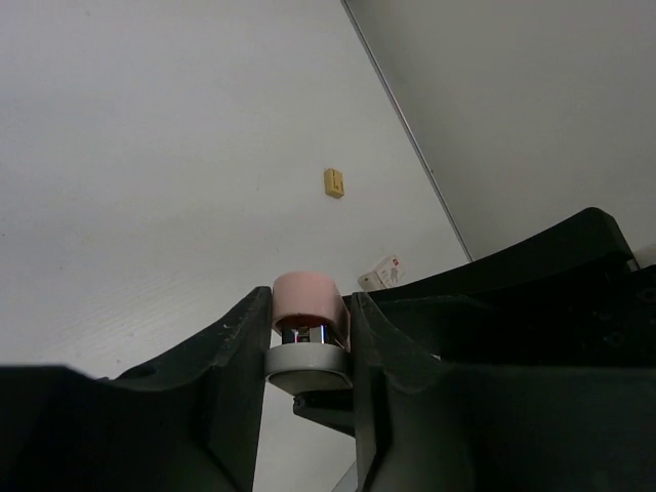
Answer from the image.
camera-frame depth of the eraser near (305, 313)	5.2 in
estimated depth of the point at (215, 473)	3.1 in
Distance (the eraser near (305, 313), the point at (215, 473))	2.4 in
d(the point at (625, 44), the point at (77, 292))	30.5 in
